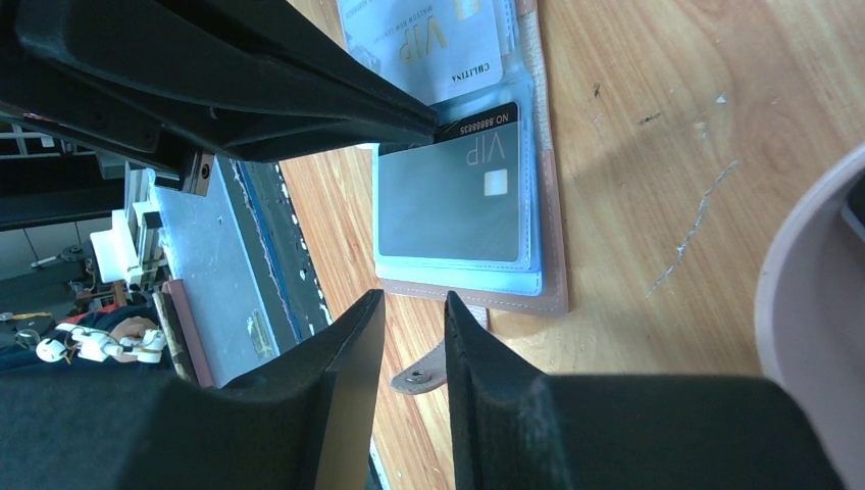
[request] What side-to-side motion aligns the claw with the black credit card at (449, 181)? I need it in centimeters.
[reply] Should be 1.4 cm to the right.
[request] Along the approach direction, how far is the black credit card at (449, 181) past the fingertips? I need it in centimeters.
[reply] Still 4.7 cm.
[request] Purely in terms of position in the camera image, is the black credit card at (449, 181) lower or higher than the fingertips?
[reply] The black credit card at (449, 181) is higher in the camera image.
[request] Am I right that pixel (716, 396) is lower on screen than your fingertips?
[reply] Yes.
